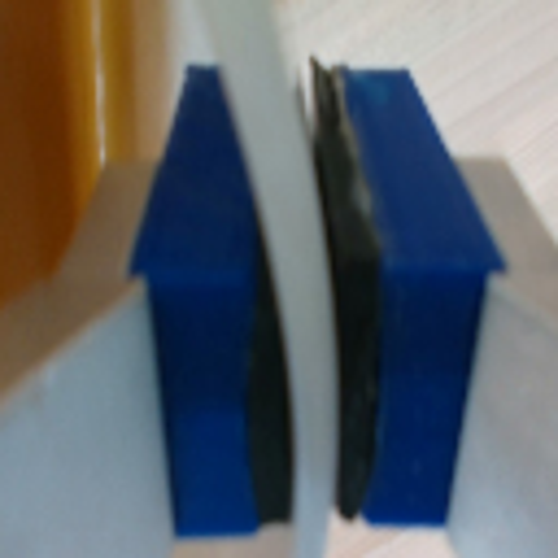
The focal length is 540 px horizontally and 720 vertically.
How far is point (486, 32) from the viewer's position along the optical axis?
21.3 centimetres

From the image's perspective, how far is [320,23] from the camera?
20.4cm

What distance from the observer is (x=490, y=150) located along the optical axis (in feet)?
0.758

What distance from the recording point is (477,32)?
0.213 meters

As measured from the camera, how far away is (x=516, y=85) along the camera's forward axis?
0.223m

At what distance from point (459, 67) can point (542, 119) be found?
0.043m

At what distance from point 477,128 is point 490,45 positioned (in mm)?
25

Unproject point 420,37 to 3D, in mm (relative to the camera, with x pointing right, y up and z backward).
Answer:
(55, 70, -211)

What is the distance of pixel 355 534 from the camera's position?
0.984ft

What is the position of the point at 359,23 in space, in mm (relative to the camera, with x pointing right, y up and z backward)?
(30, 72, -206)

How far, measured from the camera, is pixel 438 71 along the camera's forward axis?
8.52 inches

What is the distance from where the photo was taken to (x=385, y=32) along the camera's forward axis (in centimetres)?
20.8

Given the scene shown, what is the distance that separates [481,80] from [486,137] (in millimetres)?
18

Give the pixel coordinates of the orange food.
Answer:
(54, 132)
